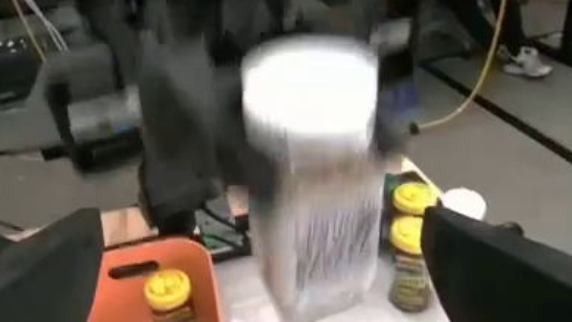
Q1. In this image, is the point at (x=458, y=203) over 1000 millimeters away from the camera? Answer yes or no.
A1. no

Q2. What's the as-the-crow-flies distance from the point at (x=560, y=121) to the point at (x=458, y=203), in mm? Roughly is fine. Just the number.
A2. 2270

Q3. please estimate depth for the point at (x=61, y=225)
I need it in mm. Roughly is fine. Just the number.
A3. 88

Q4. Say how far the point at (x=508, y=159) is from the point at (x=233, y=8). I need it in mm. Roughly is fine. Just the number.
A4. 2306

